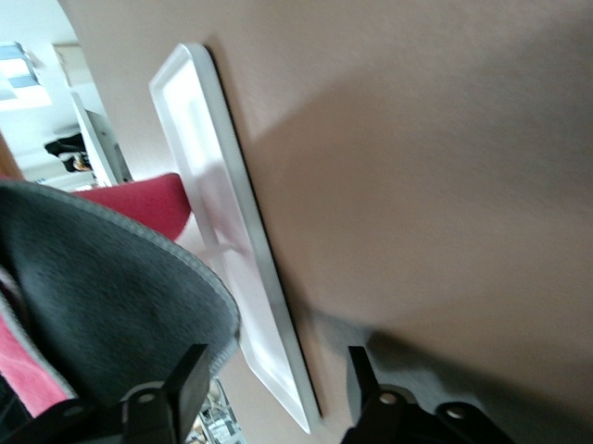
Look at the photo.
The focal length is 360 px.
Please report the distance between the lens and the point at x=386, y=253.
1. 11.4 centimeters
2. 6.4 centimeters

1

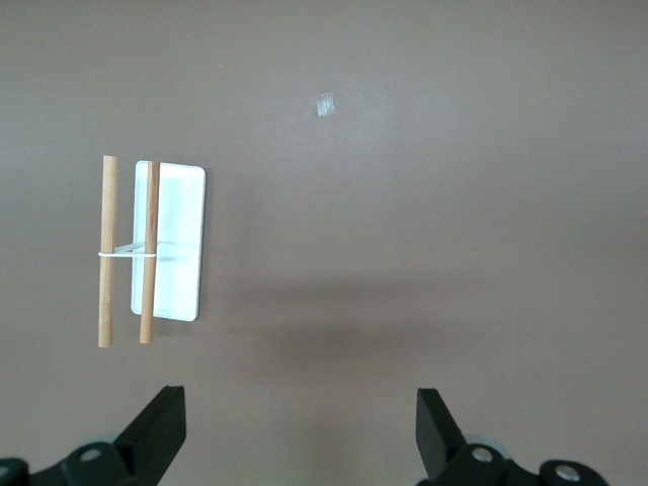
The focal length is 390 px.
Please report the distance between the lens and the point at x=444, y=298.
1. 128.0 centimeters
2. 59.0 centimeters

2

